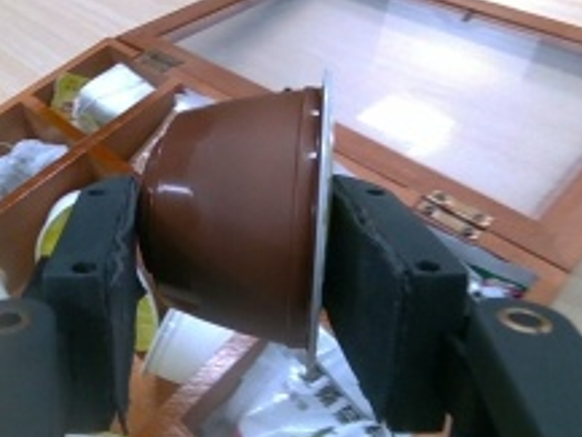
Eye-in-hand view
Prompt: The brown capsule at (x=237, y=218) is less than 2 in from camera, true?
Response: No.

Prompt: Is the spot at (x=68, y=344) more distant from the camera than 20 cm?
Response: No.

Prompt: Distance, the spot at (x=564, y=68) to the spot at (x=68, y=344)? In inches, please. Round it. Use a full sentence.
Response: The segment joining the spot at (x=564, y=68) and the spot at (x=68, y=344) has a length of 13 in.

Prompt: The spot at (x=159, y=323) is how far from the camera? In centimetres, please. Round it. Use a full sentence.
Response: The distance from the camera to the spot at (x=159, y=323) is 23 cm.

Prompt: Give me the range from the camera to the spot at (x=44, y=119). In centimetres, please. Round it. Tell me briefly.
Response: The spot at (x=44, y=119) is at a depth of 28 cm.

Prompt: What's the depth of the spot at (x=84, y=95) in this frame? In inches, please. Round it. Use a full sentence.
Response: The estimated depth of the spot at (x=84, y=95) from the camera is 12 in.

